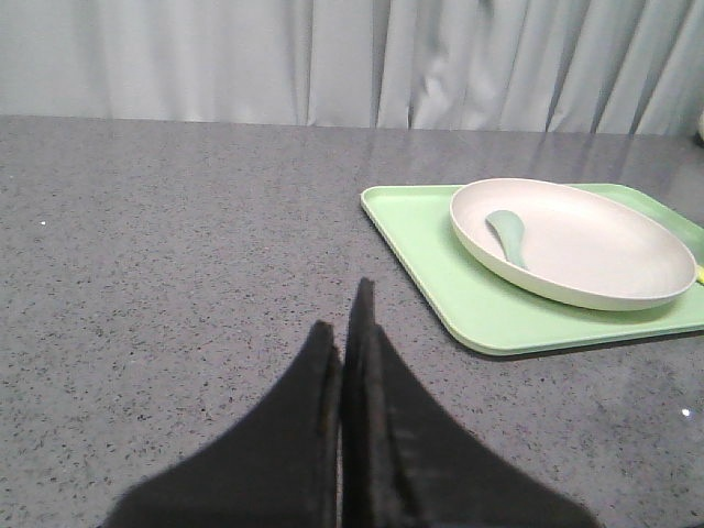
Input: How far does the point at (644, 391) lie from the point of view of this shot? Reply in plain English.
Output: The estimated depth of the point at (644, 391) from the camera is 37.3 centimeters.
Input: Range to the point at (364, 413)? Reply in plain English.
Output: The point at (364, 413) appears at a camera distance of 8.4 centimeters.
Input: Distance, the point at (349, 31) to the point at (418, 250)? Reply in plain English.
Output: Going straight from the point at (349, 31) to the point at (418, 250) covers 37.6 centimeters.
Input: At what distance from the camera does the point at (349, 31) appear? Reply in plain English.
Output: In camera coordinates, the point at (349, 31) has a depth of 73.0 centimeters.
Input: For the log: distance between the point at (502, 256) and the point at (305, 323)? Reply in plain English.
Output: distance from the point at (502, 256) to the point at (305, 323) is roughly 20.9 centimeters
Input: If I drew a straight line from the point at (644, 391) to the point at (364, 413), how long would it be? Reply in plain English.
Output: Measured point to point, the point at (644, 391) and the point at (364, 413) are 35.9 centimeters apart.
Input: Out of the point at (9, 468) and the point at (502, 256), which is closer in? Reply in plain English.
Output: Of the point at (9, 468) and the point at (502, 256), the one in front from the camera's view is the point at (9, 468).
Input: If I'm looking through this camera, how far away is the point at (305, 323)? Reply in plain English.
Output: Measured from the camera, the point at (305, 323) is 39.0 centimeters away.
